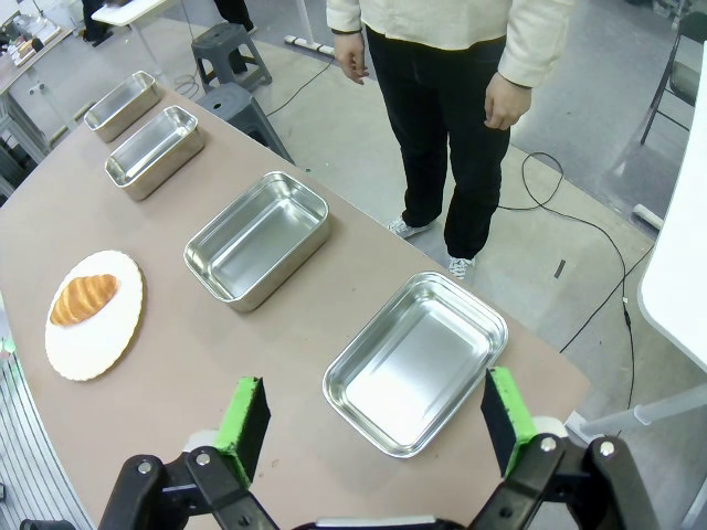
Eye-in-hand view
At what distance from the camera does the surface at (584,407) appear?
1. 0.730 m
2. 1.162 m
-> 2. 1.162 m
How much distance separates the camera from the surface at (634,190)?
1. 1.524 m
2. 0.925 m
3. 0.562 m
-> 1. 1.524 m
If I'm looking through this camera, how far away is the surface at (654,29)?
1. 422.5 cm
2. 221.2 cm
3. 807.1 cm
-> 2. 221.2 cm
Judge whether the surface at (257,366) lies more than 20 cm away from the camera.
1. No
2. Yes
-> 2. Yes
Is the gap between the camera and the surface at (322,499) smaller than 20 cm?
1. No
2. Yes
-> 1. No
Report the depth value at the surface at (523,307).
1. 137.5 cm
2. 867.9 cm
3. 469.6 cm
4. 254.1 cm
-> 1. 137.5 cm
